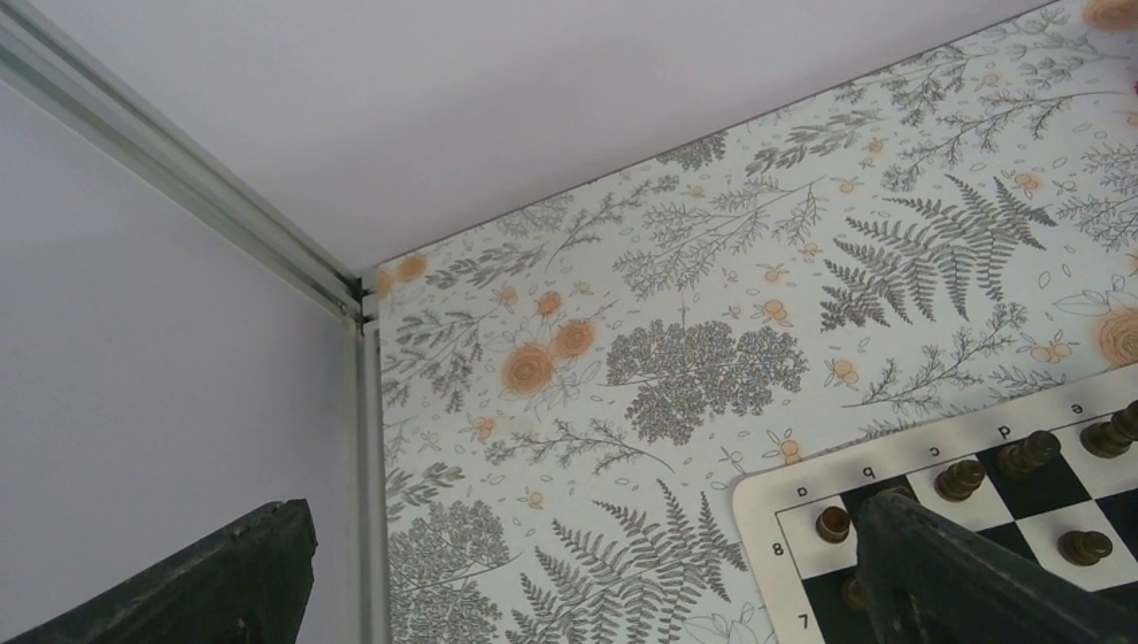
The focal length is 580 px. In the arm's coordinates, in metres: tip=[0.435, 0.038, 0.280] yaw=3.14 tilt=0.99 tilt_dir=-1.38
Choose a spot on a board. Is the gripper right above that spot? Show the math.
Board: at (1076, 495)
Spot straight below the gripper: (725, 619)
Offset right in the image ≈ 0.182 m
Offset up in the image ≈ 0.051 m
Image right, in the arm's axes = (cos(yaw), sin(yaw)) = (cos(3.14), sin(3.14)) = (-1.000, 0.002)
Image up, in the arm's axes = (-sin(yaw), cos(yaw)) = (-0.002, -1.000)
Move = offset right × image right + offset up × image up = 0.182 × (-1.000, 0.002) + 0.051 × (-0.002, -1.000) = (-0.182, -0.051) m
Goal = tip + move = (0.435, 0.038) + (-0.182, -0.051) = (0.253, -0.013) m
Distance to move = √((-0.182)² + (-0.051)²) = 0.189 m
Lined up (within 0.02 m)? 0.189 ≥ 0.02, so no
